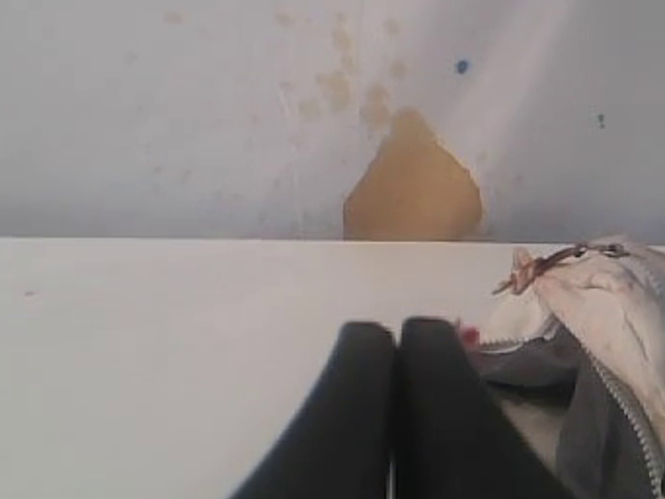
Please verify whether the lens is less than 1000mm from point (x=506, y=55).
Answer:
Yes
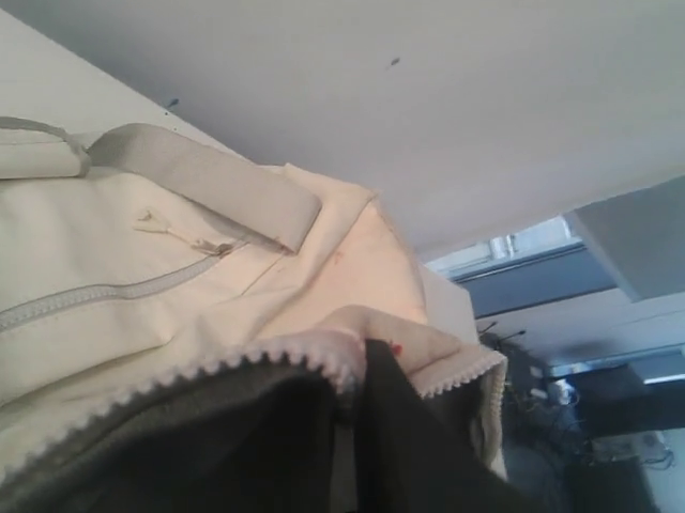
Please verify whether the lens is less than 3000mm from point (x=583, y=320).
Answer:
Yes
